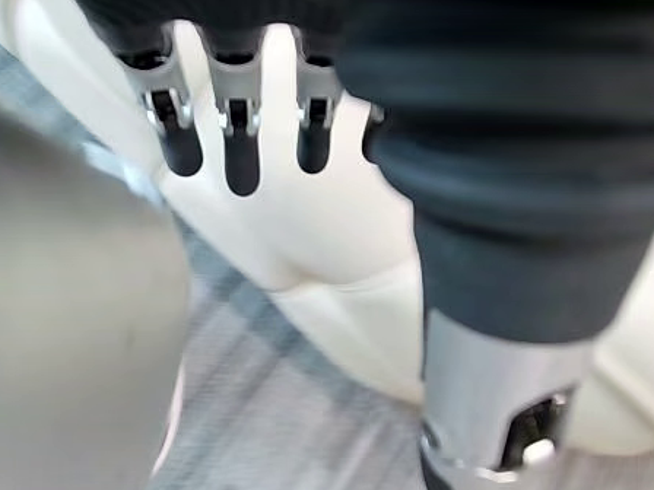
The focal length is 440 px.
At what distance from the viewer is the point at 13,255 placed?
0.396 ft

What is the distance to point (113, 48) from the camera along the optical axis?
3.86 inches

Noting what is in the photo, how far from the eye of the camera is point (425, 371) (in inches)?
2.92

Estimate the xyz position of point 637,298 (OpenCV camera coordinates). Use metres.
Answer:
(0.153, 0.027, 0.232)

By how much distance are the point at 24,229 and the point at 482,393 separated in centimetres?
10.3

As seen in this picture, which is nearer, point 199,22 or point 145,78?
point 199,22

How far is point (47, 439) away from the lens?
117 mm

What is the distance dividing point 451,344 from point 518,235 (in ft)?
0.06

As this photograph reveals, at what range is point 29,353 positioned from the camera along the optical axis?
0.12m

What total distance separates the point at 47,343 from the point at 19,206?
44mm

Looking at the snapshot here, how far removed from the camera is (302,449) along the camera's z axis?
0.59 m

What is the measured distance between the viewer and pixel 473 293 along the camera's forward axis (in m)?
0.06

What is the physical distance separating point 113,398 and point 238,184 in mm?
93

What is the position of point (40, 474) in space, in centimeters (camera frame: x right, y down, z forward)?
(-8.0, 6.4, 11.4)

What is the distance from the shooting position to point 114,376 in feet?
0.47

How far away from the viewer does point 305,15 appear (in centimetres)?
6.7

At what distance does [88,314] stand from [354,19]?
4.41 inches

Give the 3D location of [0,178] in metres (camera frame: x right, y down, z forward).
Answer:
(-0.076, -0.016, 0.097)

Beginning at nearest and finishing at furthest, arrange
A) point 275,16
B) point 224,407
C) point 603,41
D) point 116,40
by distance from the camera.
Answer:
1. point 603,41
2. point 275,16
3. point 116,40
4. point 224,407

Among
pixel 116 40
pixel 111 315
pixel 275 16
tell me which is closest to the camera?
pixel 275 16

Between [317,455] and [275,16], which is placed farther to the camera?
[317,455]

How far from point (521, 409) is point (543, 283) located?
0.02 m

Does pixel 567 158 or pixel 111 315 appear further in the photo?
pixel 111 315
